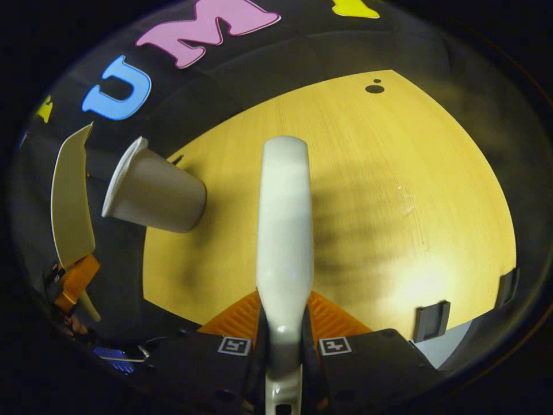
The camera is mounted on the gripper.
Checking: how far is the yellow wooden table @ (401, 190) from my camera right now? Reply in plain English.
Roughly 26.4 cm from the viewpoint.
Check: the surface at (376, 112) nearer than 69 cm to camera?
yes
The bin @ (153, 191) is how far from the camera? Reply in plain English.
It's roughly 34.8 cm from the lens.
Depth estimate for the surface at (307, 323), please. Reply in plain English.
About 8.4 cm from the camera.
By how much does the camera's distance to the surface at (165, 211) exceed its distance to the surface at (310, 320)? Reply in plain English.
Around 30.3 cm deeper.
Where along the depth axis is the surface at (251, 143), counting from the camera? Reply in plain English.
I'd estimate 49.4 cm.
